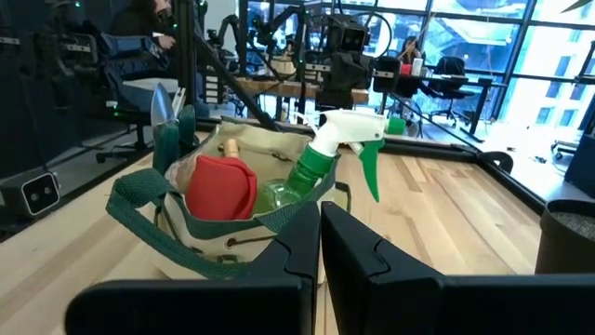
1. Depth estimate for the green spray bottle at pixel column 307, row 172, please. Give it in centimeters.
27.5 cm
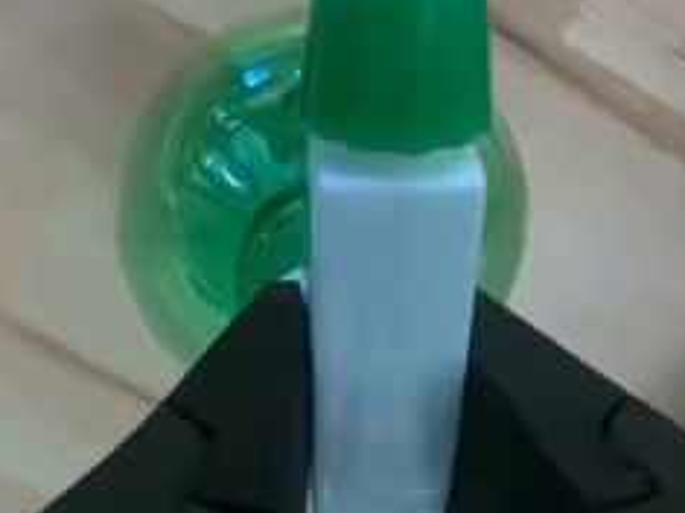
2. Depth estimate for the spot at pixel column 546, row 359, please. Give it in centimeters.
8.6 cm
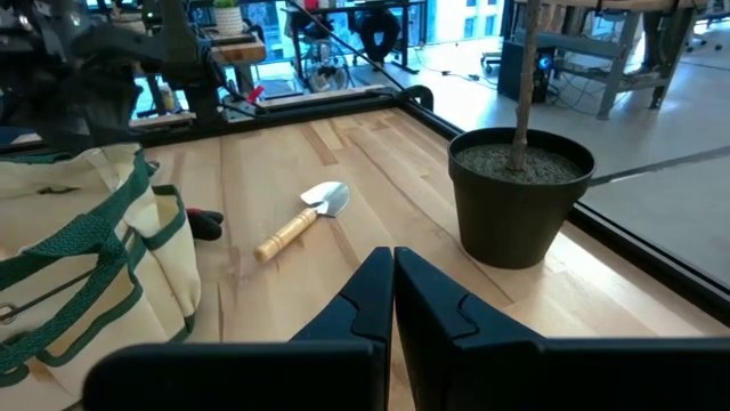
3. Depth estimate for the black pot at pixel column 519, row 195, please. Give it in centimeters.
28.7 cm
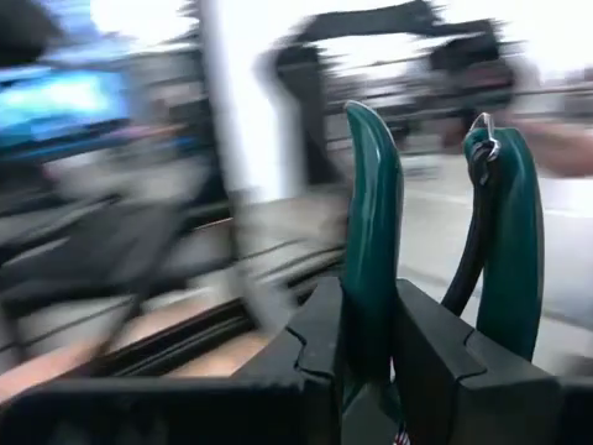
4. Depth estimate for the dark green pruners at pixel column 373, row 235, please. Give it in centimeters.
9.9 cm
